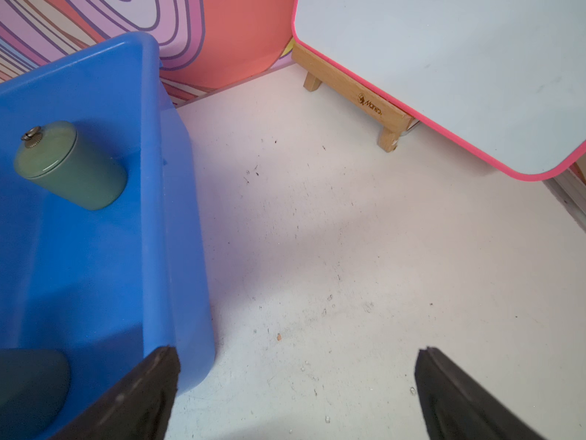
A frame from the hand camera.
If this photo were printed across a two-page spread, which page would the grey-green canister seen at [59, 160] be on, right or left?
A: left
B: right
A
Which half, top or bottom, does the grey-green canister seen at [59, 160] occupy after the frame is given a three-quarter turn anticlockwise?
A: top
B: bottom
A
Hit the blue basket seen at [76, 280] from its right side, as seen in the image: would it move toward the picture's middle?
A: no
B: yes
A
